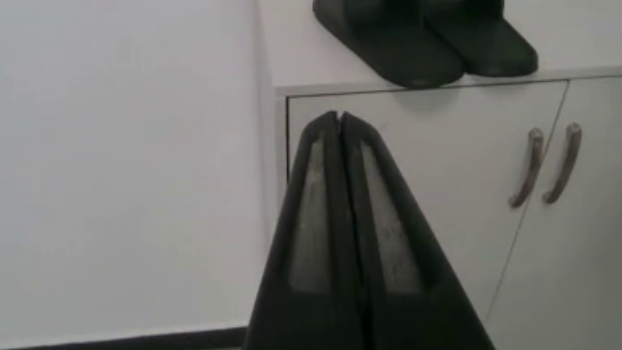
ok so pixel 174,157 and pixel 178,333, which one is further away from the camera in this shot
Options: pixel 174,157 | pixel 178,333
pixel 178,333
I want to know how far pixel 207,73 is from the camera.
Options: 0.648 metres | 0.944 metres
0.648 metres
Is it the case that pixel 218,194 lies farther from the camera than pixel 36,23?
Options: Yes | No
Yes
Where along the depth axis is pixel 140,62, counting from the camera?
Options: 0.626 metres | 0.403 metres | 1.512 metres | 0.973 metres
0.626 metres
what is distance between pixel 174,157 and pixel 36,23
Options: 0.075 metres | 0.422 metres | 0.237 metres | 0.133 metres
0.237 metres
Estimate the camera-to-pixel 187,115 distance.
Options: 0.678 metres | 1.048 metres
0.678 metres
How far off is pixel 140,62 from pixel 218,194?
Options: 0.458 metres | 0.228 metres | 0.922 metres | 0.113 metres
0.228 metres
